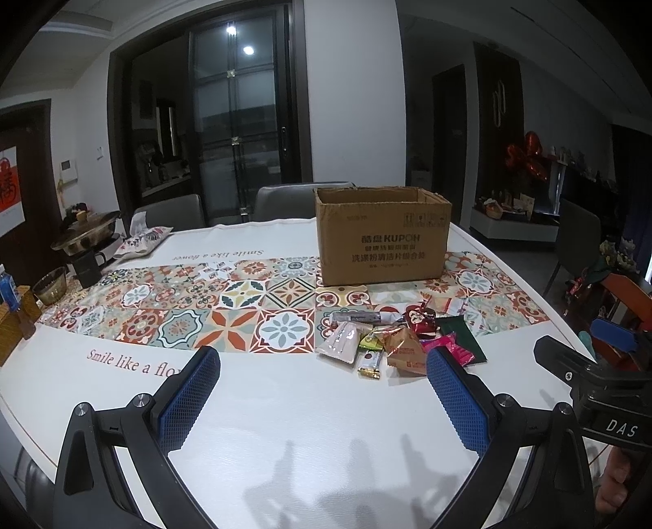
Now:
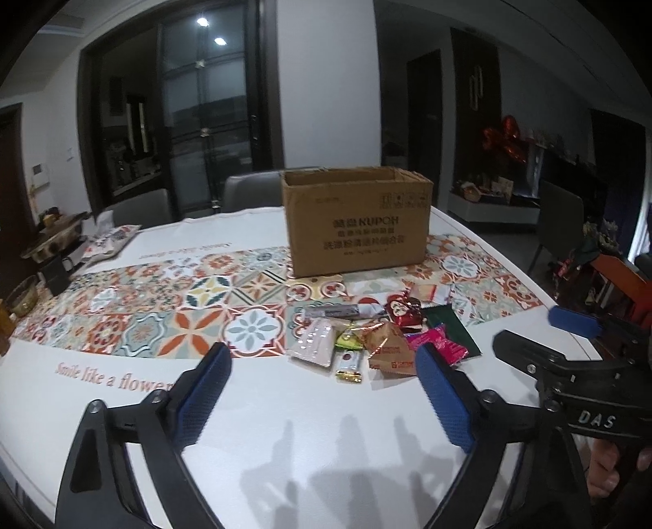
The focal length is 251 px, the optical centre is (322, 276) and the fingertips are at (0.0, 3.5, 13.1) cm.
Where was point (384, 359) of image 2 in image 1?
[400, 358]
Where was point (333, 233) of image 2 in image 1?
[361, 247]
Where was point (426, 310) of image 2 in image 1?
[440, 320]
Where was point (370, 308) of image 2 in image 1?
[390, 315]
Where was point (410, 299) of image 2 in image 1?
[426, 310]
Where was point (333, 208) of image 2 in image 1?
[362, 225]
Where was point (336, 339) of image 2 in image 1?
[360, 341]
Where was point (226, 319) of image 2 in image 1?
[260, 319]
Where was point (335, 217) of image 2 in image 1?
[363, 233]
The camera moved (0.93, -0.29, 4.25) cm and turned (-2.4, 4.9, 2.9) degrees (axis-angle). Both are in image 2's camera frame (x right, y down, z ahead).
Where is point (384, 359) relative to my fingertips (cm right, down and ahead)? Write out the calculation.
Match in image 1: (400, 358)
Lens distortion: too large to triangulate
Estimated depth ≈ 23.0 cm
Right of the camera ≈ 6.0 cm
Down from the camera ≈ 8.1 cm
Offset = (right, down, depth) − fingertips = (6.0, 8.1, 23.0) − (0.0, 3.5, 13.1) = (6.0, 4.6, 9.9) cm
Between the fingers? no
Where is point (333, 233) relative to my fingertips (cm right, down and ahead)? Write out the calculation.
Match in image 1: (361, 247)
Lens distortion: small
Corrected for the turn = (361, 247) rotated by (2.4, -4.9, -2.9) degrees = (338, 235)
Disparity in x = 338 − 333 = 5 px, too small to triangulate
Estimated depth ≈ 37.0 cm
Right of the camera ≈ 1.6 cm
Down from the camera ≈ -6.5 cm
Offset = (right, down, depth) − fingertips = (1.6, -6.5, 37.0) − (0.0, 3.5, 13.1) = (1.6, -10.0, 23.9) cm
Between the fingers? no
